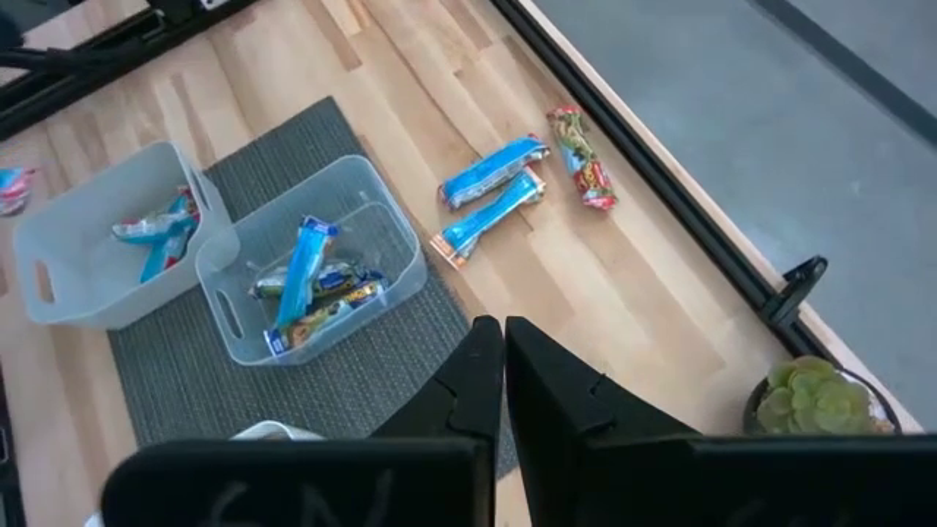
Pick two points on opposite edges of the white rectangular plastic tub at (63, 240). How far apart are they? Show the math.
True size ≈ 15.5 cm
Edges: (83, 184), (155, 308)
Apparent size = √((155 - 83)² + (308 - 184)²) = 143 px
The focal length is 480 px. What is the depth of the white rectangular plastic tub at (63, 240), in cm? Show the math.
Depth = focal length · true size / apparent size = 480 · 15.5 / 143 = 52.0 cm
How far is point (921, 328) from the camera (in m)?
1.174
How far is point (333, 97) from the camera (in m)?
0.604
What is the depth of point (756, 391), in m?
0.389
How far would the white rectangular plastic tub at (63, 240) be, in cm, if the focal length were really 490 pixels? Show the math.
Depth = focal length · true size / apparent size = 490 · 15.5 / 143 = 53.1 cm
